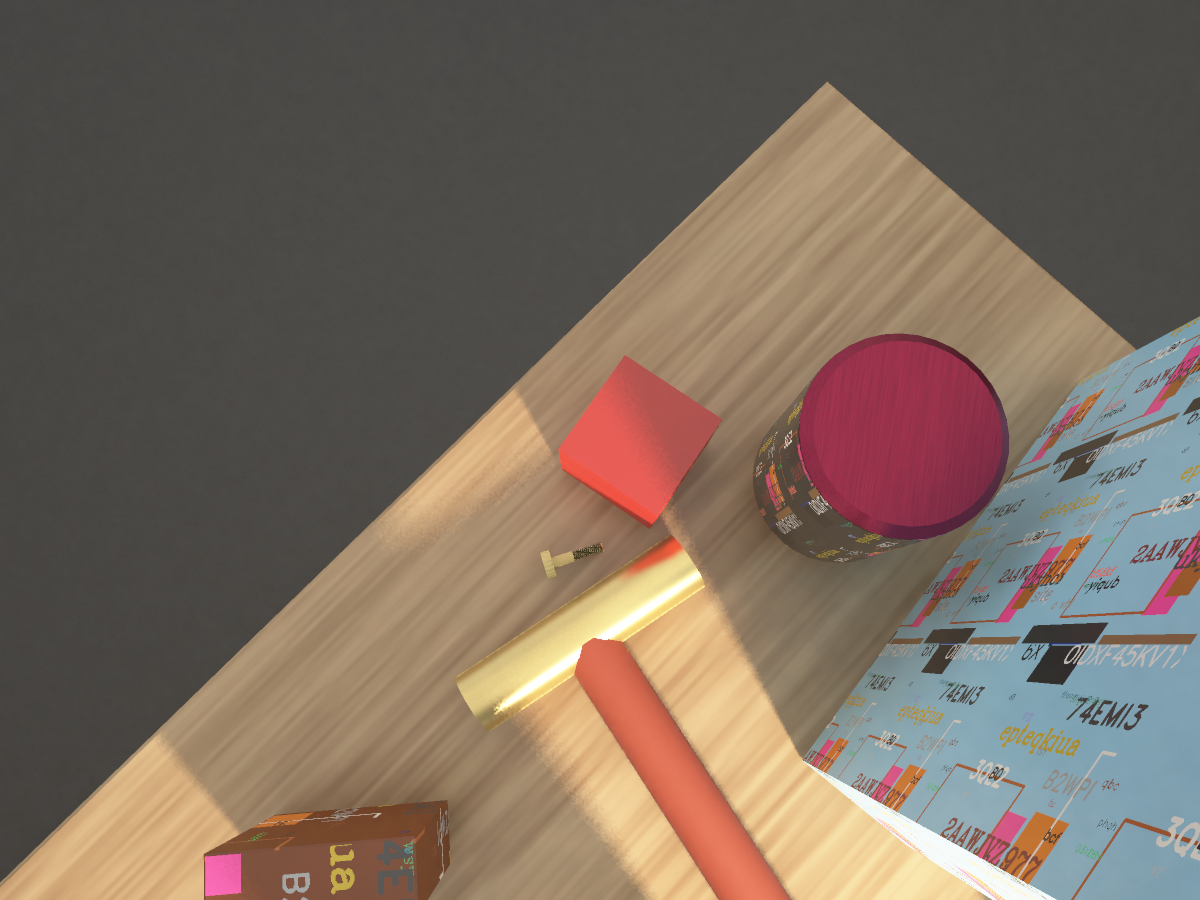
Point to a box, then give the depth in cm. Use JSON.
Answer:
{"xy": [335, 855], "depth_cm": 34.6}

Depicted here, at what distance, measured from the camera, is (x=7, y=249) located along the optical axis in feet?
4.757

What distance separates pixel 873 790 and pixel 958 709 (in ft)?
0.135

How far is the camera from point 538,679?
415mm

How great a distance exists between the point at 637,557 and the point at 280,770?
0.178m

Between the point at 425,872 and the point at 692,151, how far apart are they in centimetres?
129.1

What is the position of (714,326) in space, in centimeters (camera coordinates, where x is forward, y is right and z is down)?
(47.0, 5.4, -5.8)

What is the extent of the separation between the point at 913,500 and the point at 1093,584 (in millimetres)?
69

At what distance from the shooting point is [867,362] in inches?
13.90

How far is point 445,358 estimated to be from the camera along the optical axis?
4.678ft

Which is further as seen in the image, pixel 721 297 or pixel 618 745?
pixel 721 297

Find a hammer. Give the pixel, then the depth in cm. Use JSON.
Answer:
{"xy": [629, 707], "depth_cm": 41.2}

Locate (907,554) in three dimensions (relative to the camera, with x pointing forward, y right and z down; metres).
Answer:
(0.451, 0.138, 0.047)

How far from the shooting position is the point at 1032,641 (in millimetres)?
299

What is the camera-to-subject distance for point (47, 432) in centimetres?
140.0

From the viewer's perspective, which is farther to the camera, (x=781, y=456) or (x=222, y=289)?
(x=222, y=289)

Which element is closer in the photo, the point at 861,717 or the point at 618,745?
the point at 861,717

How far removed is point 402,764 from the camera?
43.1cm

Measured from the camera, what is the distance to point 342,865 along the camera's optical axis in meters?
0.346
